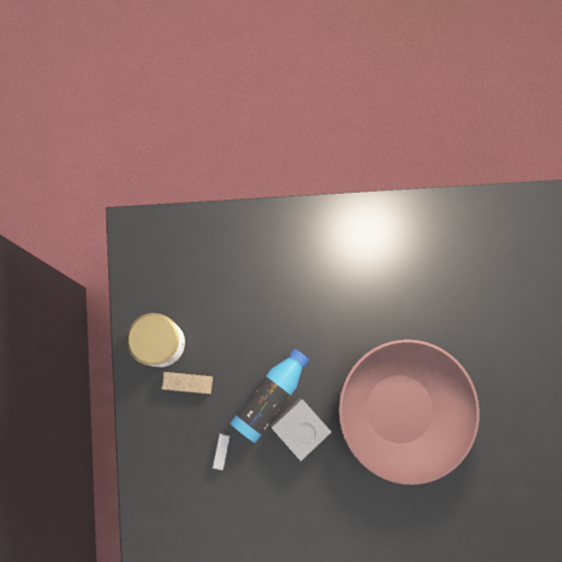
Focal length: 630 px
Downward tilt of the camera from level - 80 deg
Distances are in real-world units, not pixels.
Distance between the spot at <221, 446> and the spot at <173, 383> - 4.7 inches
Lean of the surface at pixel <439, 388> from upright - 60 deg
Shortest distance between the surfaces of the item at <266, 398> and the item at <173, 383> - 2.0 inches
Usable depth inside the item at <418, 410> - 2.3 inches
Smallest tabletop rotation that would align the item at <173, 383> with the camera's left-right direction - 5 deg
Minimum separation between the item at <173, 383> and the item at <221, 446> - 2.5 inches
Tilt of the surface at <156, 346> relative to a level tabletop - 0 deg
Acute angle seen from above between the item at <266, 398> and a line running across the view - 53 deg
